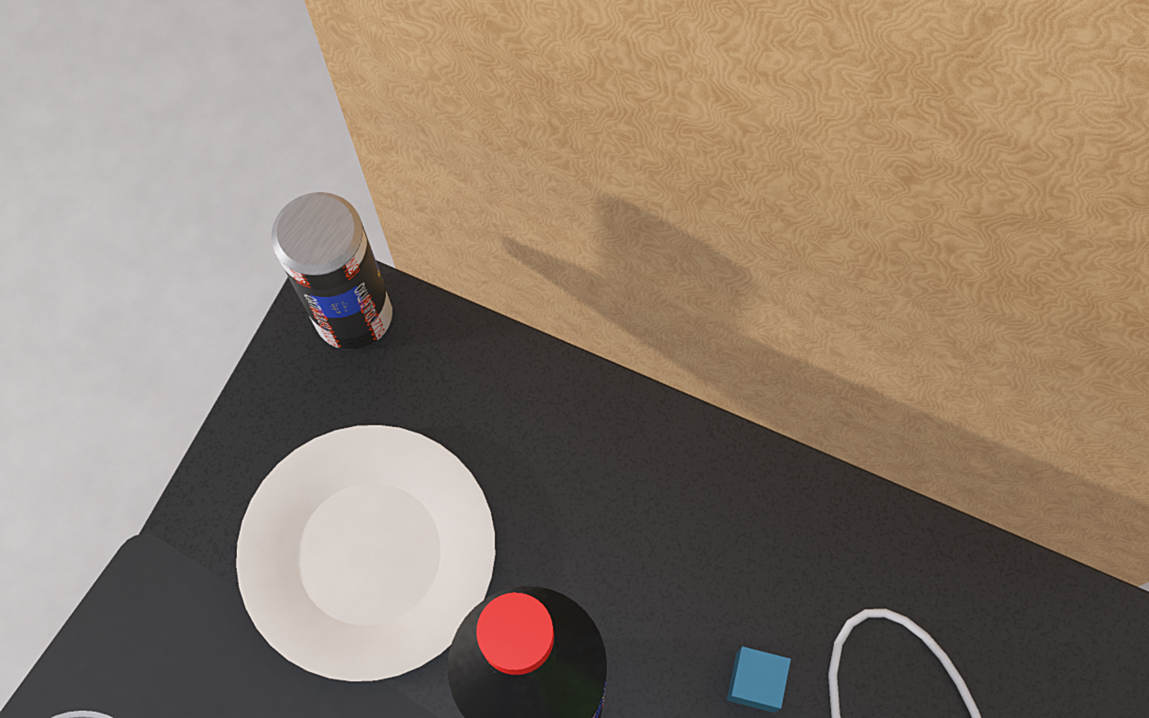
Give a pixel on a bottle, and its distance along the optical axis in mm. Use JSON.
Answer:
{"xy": [528, 658], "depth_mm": 514}

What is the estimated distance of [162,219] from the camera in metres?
1.690

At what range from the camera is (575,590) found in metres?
0.824

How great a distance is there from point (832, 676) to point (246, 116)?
48.23 inches

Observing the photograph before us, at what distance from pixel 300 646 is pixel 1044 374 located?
0.480m

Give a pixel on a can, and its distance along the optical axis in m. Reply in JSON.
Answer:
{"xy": [333, 269], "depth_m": 0.757}

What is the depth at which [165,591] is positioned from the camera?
2.709 ft

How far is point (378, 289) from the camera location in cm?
82.9

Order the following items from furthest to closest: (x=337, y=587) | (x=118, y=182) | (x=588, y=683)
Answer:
(x=118, y=182) → (x=337, y=587) → (x=588, y=683)

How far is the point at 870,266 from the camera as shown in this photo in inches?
30.16

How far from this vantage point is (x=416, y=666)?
0.792m

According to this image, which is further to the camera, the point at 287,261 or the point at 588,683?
the point at 287,261

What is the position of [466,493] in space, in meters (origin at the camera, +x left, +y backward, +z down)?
(0.068, -0.830, 0.085)

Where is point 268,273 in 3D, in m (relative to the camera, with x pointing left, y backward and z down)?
(0.387, -1.663, -0.109)

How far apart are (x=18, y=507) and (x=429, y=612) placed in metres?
0.946

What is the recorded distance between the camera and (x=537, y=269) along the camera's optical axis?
100.4 cm

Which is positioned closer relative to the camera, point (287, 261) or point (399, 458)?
point (287, 261)

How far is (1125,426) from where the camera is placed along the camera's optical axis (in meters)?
0.807

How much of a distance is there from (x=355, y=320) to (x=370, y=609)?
18.1 centimetres
